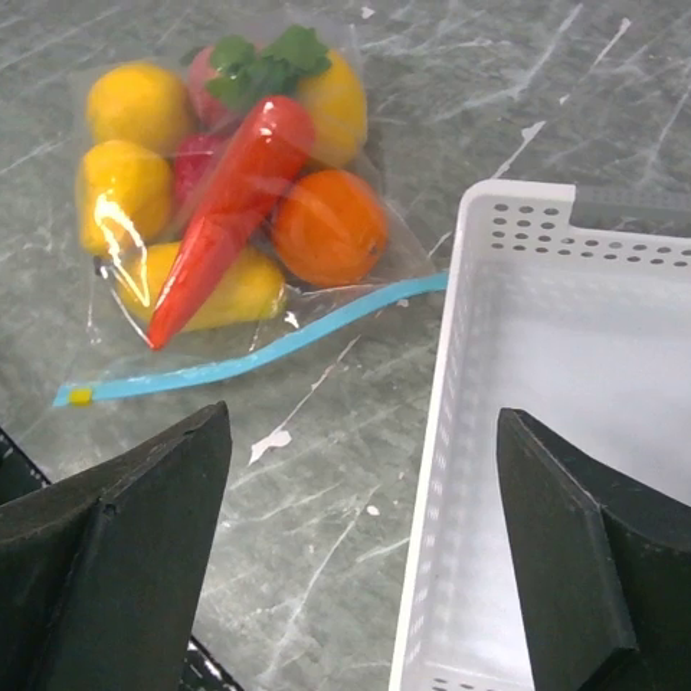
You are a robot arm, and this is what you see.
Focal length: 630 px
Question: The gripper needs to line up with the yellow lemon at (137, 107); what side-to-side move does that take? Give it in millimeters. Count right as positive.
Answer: -169

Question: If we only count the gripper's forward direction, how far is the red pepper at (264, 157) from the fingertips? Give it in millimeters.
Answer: 251

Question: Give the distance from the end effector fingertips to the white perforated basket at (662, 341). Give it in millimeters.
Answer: 320

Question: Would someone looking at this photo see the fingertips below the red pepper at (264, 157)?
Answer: yes

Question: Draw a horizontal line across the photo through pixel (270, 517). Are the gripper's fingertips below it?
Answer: no

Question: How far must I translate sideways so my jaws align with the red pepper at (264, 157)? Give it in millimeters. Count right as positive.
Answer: -71

